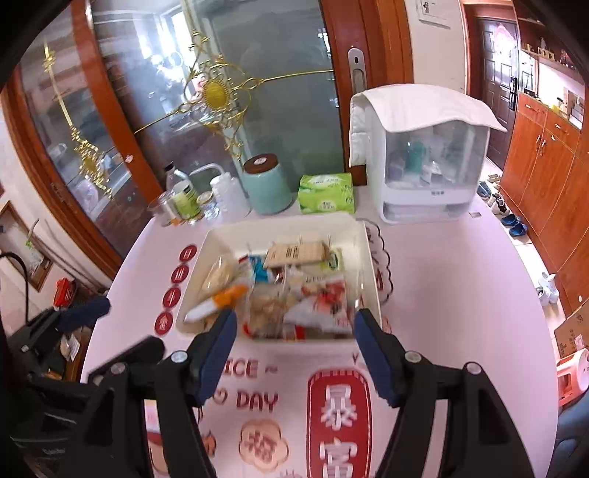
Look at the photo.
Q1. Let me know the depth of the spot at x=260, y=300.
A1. Roughly 35.2 centimeters.

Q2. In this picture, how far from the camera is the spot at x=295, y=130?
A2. Roughly 51.8 centimeters.

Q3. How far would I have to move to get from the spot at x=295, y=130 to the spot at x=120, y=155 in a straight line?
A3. Roughly 56.0 centimeters.

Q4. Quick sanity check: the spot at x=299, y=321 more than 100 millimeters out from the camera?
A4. Yes.

